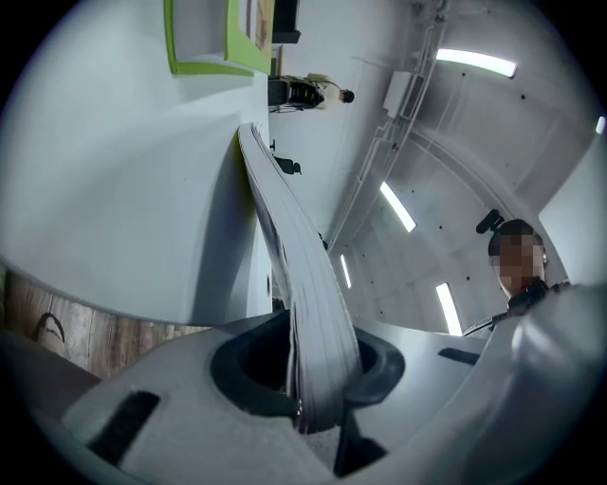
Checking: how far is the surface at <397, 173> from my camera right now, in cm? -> approx. 302.6 centimetres
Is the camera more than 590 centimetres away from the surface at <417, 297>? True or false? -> false
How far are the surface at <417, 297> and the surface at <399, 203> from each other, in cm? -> approx. 224.9 centimetres
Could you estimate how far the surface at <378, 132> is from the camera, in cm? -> approx. 242.2 centimetres
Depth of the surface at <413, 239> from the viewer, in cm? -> approx. 281.3 centimetres
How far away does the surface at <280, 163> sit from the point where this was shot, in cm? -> approx. 265.3 centimetres
